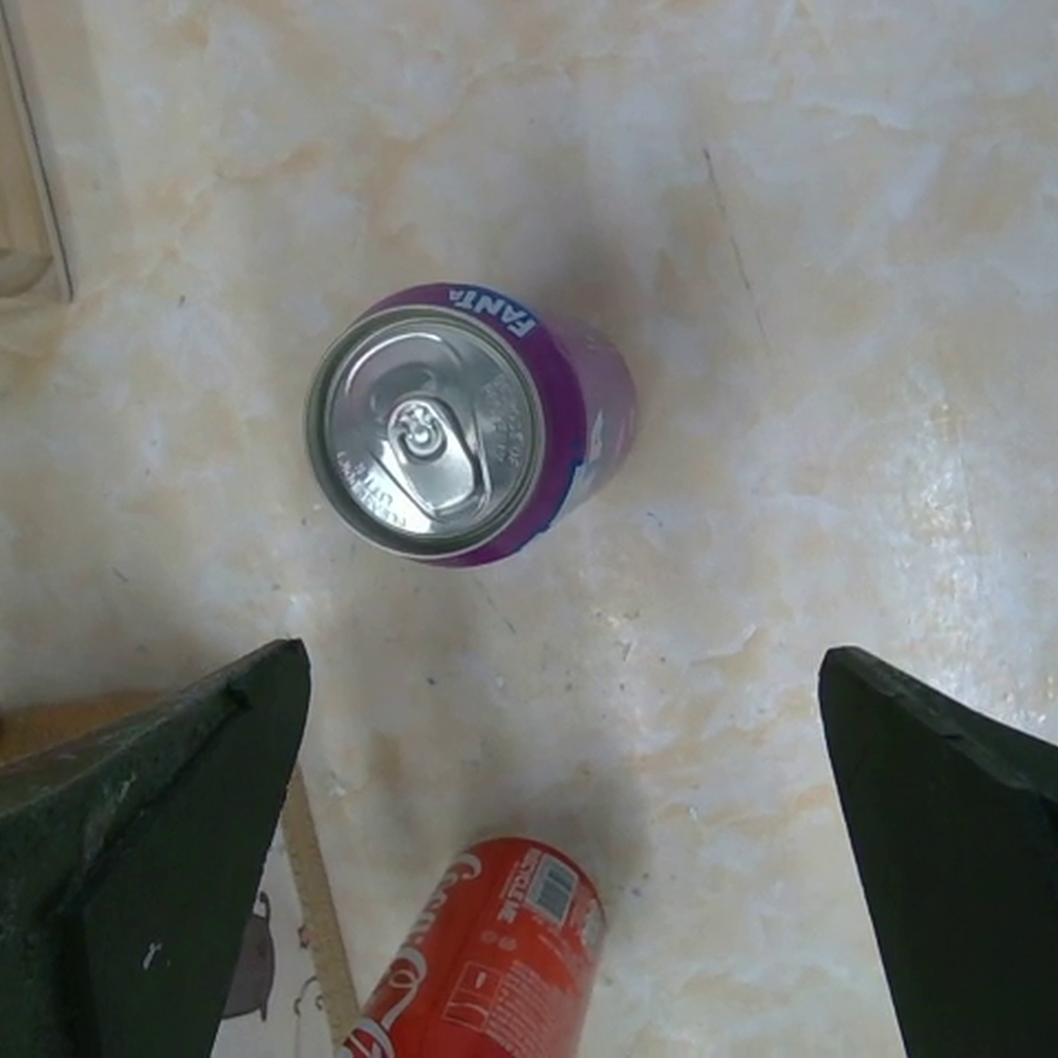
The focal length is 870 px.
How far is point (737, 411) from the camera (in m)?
0.283
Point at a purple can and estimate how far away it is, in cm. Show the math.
Pixel: (466, 413)
Edge pixels: (419, 559), (513, 300)
Apparent span = √((513 − 419)² + (559 − 300)²) = 276 px
Physical span ≈ 6.0 cm
Depth = focal length × physical span ÷ apparent span = 870 × 6.0 ÷ 276 = 18.9 cm
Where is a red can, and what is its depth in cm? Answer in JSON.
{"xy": [490, 975], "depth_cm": 24.7}
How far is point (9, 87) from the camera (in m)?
0.298
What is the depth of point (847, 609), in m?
0.289
